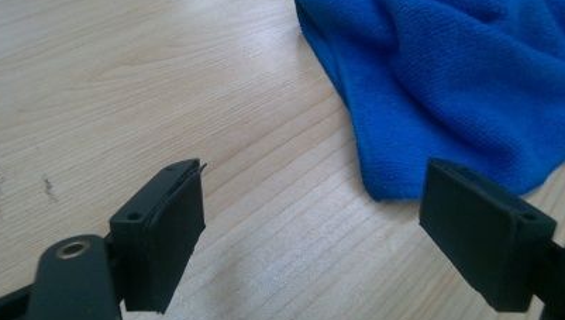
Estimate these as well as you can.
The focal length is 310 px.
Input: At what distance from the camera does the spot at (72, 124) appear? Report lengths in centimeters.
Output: ~16.6 cm
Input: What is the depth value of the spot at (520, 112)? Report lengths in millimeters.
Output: ~155 mm
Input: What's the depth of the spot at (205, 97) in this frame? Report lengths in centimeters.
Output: ~17.5 cm
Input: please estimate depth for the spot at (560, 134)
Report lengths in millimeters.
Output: ~151 mm
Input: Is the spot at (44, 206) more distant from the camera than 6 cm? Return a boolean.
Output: True
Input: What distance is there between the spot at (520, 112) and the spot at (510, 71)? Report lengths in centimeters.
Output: ~2.2 cm
